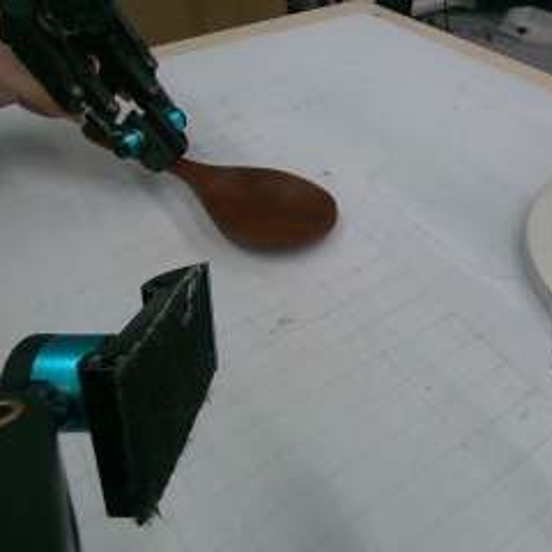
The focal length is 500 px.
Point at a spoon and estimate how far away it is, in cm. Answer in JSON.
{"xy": [270, 210], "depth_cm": 32.5}
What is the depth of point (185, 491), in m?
0.208
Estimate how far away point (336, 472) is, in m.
0.211
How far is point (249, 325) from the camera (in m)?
0.271
